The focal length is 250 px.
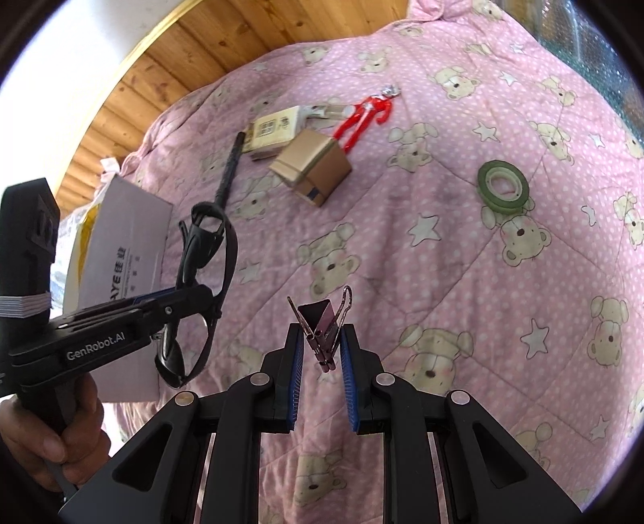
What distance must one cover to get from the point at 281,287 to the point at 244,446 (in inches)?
6.85

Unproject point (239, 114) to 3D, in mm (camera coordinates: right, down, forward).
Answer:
(-129, -248, 334)

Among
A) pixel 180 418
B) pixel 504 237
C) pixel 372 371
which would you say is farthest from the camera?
pixel 504 237

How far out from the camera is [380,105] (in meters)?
0.22

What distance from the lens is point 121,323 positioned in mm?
87

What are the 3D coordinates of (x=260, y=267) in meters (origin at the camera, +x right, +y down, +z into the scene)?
(-0.057, 0.001, 0.237)

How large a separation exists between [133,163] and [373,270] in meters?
0.67

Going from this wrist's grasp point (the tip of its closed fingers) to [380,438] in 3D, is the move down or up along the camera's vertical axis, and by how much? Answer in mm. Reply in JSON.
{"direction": "down", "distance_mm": 92}

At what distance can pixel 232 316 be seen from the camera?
0.772 feet

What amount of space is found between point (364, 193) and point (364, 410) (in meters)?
0.18

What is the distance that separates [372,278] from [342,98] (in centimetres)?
23.1

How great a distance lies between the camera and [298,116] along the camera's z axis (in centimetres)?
24.7

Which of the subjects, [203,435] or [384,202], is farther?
[384,202]

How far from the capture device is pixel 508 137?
0.16 meters

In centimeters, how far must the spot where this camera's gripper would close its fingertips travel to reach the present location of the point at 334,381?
5.8

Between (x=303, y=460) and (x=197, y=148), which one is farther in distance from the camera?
(x=197, y=148)

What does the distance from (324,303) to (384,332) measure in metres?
0.08

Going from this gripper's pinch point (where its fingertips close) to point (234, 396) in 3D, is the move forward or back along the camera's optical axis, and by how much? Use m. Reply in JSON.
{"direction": "back", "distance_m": 0.061}

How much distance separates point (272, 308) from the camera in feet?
0.72

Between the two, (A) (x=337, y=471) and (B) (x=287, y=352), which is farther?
(A) (x=337, y=471)

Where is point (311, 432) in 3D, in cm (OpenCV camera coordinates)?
(-0.5, 12.8, 16.2)

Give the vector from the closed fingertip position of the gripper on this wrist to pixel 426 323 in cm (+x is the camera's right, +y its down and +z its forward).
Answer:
(7.6, 0.4, 3.3)

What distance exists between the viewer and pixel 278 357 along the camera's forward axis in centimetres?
9.3

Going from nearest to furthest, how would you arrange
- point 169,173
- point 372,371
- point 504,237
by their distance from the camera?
point 372,371 < point 504,237 < point 169,173

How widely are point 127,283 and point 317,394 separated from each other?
0.28m

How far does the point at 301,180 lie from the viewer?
0.640 feet

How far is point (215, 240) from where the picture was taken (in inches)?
6.04
